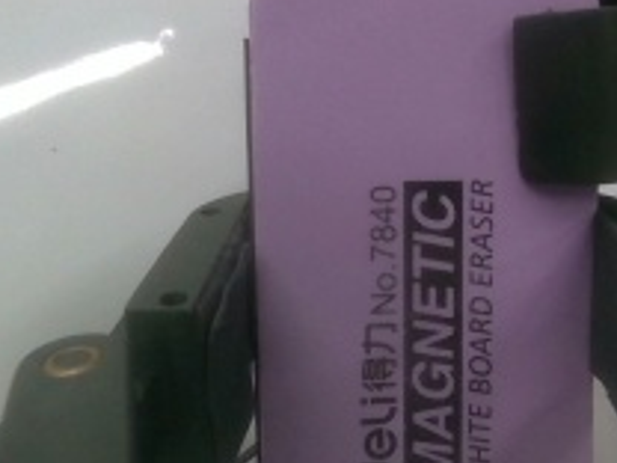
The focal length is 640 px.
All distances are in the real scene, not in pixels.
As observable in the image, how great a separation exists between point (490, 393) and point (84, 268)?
0.122 m

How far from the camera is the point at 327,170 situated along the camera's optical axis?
8.2 centimetres

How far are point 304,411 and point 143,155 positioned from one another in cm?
11.9

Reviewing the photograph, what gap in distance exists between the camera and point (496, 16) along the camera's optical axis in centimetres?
7.7

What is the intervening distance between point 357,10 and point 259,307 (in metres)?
0.040

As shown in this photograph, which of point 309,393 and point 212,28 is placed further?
point 212,28

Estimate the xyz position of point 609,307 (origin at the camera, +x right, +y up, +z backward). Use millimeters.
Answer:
(39, -10, -82)

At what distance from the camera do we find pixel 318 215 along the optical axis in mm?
84

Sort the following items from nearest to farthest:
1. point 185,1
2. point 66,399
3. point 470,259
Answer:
point 66,399 < point 470,259 < point 185,1

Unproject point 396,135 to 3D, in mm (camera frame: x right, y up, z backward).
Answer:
(11, 12, -81)

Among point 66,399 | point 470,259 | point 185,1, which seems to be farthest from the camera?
point 185,1

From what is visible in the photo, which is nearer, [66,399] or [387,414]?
[66,399]

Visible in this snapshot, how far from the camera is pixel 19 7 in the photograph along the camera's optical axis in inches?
6.94

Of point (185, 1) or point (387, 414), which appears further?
point (185, 1)

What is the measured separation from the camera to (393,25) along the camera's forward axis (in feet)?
0.252

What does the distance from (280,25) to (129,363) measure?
4.3 centimetres

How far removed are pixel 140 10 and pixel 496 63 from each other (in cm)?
14.5

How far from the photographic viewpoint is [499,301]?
85 mm

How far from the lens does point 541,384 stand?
0.087 meters

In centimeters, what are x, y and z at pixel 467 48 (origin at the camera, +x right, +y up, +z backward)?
(2.0, 2.3, -7.8)

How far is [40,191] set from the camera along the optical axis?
17.2 cm

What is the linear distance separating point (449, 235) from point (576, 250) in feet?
0.060

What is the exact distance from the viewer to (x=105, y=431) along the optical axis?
59 millimetres
